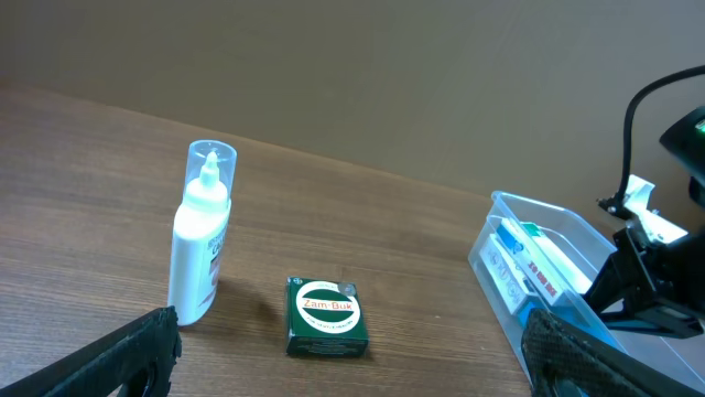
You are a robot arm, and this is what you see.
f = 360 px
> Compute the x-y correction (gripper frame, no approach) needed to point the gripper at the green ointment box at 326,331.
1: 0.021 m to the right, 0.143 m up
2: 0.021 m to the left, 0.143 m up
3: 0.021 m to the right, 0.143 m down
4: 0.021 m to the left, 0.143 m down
4
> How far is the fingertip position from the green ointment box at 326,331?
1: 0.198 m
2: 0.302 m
1
